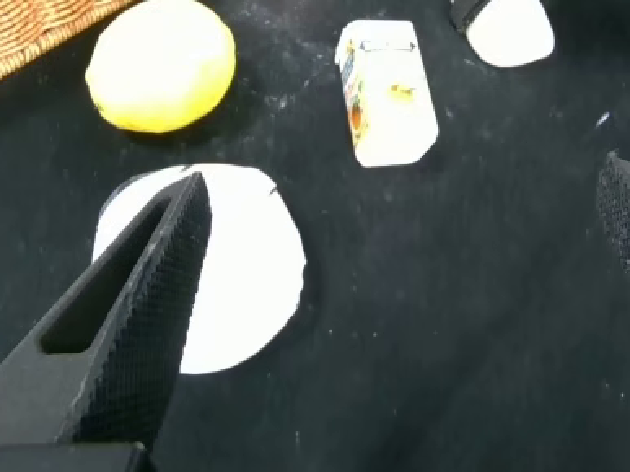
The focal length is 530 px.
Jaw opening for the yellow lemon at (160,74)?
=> 3.1 in
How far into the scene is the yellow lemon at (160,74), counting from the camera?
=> 10.3 in
